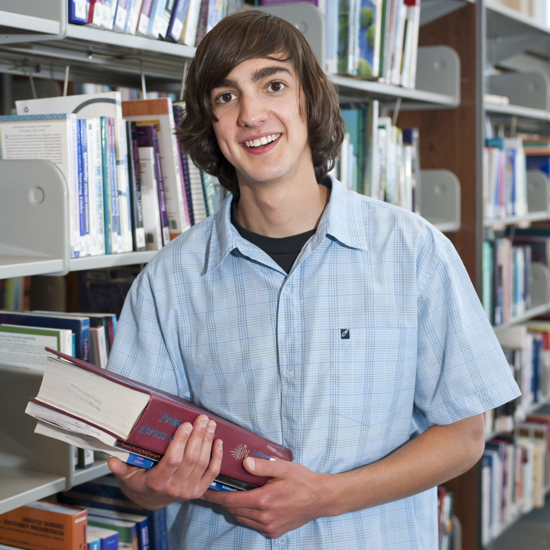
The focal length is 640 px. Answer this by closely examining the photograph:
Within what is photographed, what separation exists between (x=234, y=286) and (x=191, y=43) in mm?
677

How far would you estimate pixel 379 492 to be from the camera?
107cm

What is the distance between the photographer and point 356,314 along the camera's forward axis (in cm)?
112

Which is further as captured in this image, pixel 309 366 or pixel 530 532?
pixel 530 532

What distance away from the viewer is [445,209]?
2.40 m

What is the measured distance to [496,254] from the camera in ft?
8.77

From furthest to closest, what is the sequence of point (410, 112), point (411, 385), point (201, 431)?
point (410, 112) → point (411, 385) → point (201, 431)

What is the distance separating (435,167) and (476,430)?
1.56 meters

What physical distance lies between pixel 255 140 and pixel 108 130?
0.39 metres

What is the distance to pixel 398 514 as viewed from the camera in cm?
115

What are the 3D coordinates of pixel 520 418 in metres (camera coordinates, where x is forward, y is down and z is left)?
(2.79, 0.63, -1.08)

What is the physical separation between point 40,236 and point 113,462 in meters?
0.47

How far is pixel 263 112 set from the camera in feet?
3.84

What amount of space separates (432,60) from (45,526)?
6.54 ft

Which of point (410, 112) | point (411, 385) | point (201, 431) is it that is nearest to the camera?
point (201, 431)

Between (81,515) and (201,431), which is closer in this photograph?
(201,431)

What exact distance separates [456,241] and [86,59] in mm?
1527

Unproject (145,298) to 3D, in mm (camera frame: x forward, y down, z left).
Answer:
(1208, 45, 246)

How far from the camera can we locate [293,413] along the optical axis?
1.10 m

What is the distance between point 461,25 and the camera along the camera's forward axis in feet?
7.89

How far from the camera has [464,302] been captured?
1096 millimetres

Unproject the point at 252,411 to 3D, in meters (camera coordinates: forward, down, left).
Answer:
(1.13, 0.24, 0.04)

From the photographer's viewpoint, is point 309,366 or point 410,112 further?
point 410,112
